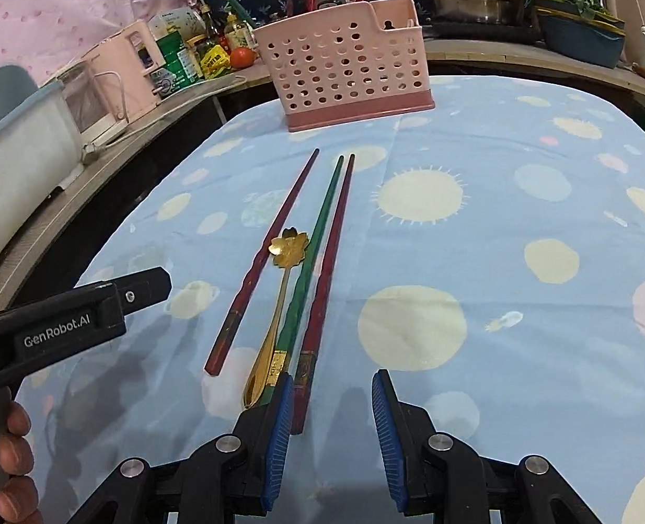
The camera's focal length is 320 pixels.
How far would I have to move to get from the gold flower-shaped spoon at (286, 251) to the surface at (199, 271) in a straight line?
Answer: about 7.5 centimeters
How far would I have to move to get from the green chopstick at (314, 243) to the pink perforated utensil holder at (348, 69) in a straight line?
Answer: about 23.9 centimeters
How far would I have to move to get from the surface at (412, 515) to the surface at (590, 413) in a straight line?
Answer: about 10.0 centimeters
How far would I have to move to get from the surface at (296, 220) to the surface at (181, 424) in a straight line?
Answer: about 16.0 centimeters
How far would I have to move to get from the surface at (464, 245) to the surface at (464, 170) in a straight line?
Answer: about 8.4 centimeters
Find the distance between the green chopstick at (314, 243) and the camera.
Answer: about 21.4 centimeters
